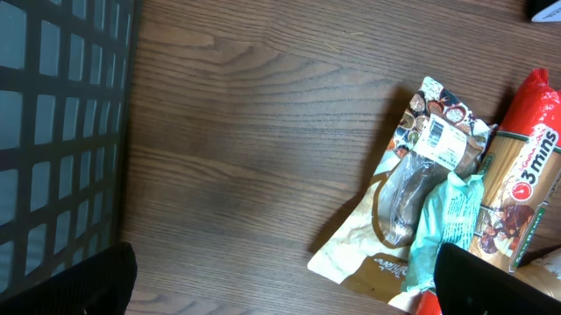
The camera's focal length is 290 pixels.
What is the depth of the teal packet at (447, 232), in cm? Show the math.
Actual size ≈ 5.2 cm
Opposite edges: (419, 224), (471, 240)
Size in pixels = √((471 - 419)² + (240 - 224)²) = 54 px
Distance = focal length × actual size / size in pixels = 290 × 5.2 / 54 = 27.9 cm
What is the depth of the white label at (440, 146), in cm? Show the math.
Actual size ≈ 3.7 cm
Opposite edges: (433, 160), (452, 127)
Size in pixels = √((452 - 433)² + (160 - 127)²) = 38 px
Distance = focal length × actual size / size in pixels = 290 × 3.7 / 38 = 28.2 cm
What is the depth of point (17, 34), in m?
0.134
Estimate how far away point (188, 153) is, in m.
0.299
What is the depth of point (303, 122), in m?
0.300
